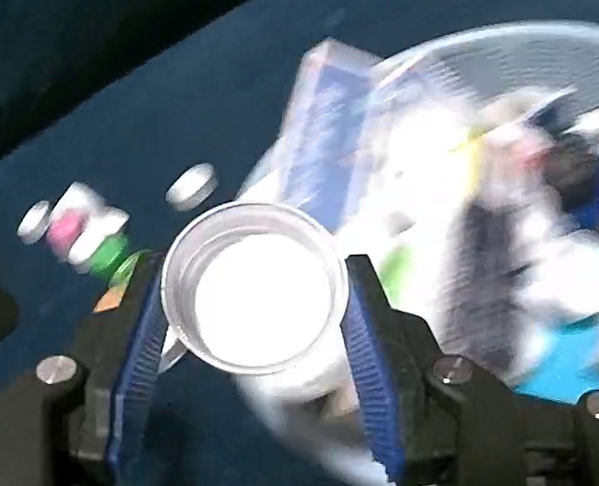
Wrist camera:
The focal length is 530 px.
Let me know the depth of the point at [567, 222]. [centimetres]

17.3cm

Find out if the point at [283, 286] is farther than 6.4cm from the camera

Yes

is the camera less than 3cm away from the point at [510, 450]

No

Compared with the point at [449, 452], is the point at [61, 130] farther from the camera?

Yes

Guess how far the point at [561, 14] is from the lens. [centimetres]

37.9cm

How far away does the point at [439, 446] sit from the point where this was shot? [centimetres]

7.3cm

